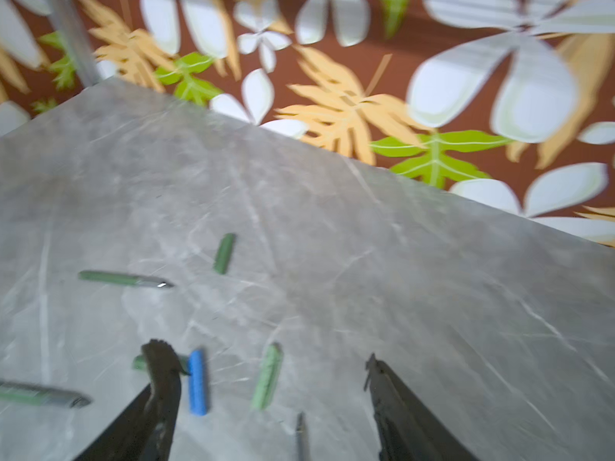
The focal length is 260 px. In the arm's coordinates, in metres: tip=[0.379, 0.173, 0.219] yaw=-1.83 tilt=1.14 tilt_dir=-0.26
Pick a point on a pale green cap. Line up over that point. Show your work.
Pale green cap: at (266, 377)
Where the gripper would land: (267, 424)
Gap right in the image ≈ -0.001 m
Gap up in the image ≈ 0.039 m
Image right, in the arm's axes = (cos(yaw), sin(yaw)) = (cos(-1.83), sin(-1.83)) = (-0.256, -0.967)
Image up, in the arm's axes = (-sin(yaw), cos(yaw)) = (0.967, -0.256)
Move = gap right × image right + gap up × image up = -0.001 × (-0.256, -0.967) + 0.039 × (0.967, -0.256) = (0.038, -0.009) m
Goal = tip + move = (0.379, 0.173) + (0.038, -0.009) = (0.417, 0.164) m
Length of the move = √(0.038² + (-0.009)²) = 0.039 m
Lined up already (within 0.02 m)? 0.039 ≥ 0.02, so no
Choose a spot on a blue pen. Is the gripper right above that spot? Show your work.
Blue pen: at (300, 435)
Where the gripper would land: (267, 424)
Gap right in the image ≈ 0.031 m
Gap up in the image ≈ -0.009 m
Image right, in the arm's axes = (cos(yaw), sin(yaw)) = (cos(-1.83), sin(-1.83)) = (-0.256, -0.967)
Image up, in the arm's axes = (-sin(yaw), cos(yaw)) = (0.967, -0.256)
Move = gap right × image right + gap up × image up = 0.031 × (-0.256, -0.967) + (-0.009) × (0.967, -0.256) = (-0.017, -0.028) m
Goal = tip + move = (0.379, 0.173) + (-0.017, -0.028) = (0.362, 0.145) m
Length of the move = √((-0.017)² + (-0.028)²) = 0.033 m
Lined up (within 0.02 m)? 0.033 ≥ 0.02, so no
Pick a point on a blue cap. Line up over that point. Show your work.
Blue cap: at (196, 383)
Where the gripper would land: (267, 424)
Gap right in the image ≈ -0.073 m
Gap up in the image ≈ 0.031 m
Image right, in the arm's axes = (cos(yaw), sin(yaw)) = (cos(-1.83), sin(-1.83)) = (-0.256, -0.967)
Image up, in the arm's axes = (-sin(yaw), cos(yaw)) = (0.967, -0.256)
Move = gap right × image right + gap up × image up = -0.073 × (-0.256, -0.967) + 0.031 × (0.967, -0.256) = (0.049, 0.063) m
Goal = tip + move = (0.379, 0.173) + (0.049, 0.063) = (0.428, 0.236) m
Length of the move = √(0.049² + 0.063²) = 0.080 m
Lined up already (within 0.02 m)? 0.080 ≥ 0.02, so no
